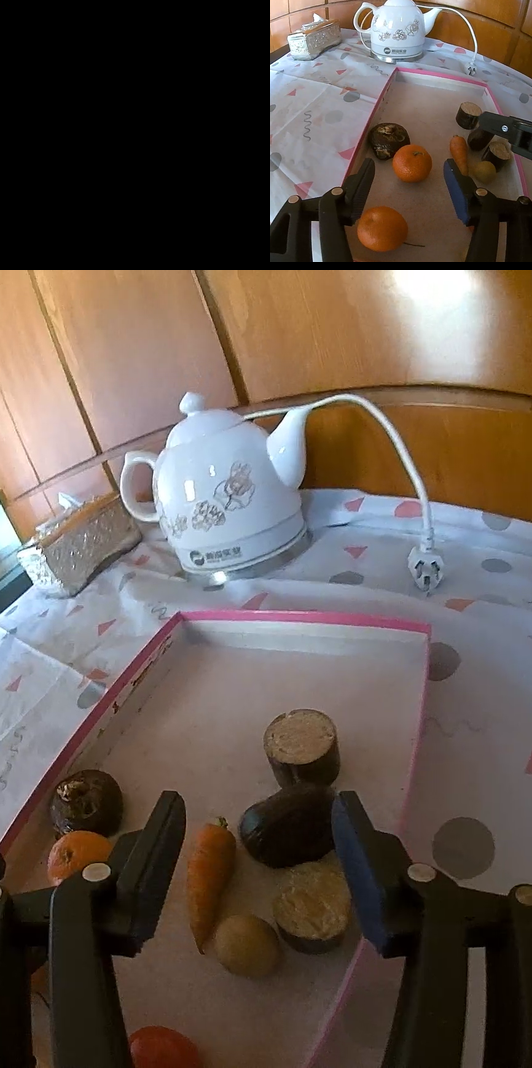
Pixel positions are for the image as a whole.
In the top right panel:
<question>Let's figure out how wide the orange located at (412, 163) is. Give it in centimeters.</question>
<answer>3.8</answer>
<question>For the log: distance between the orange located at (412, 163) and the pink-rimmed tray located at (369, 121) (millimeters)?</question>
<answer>77</answer>
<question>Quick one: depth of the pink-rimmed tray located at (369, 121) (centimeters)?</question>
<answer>18.2</answer>
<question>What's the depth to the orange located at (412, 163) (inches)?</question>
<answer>5.4</answer>
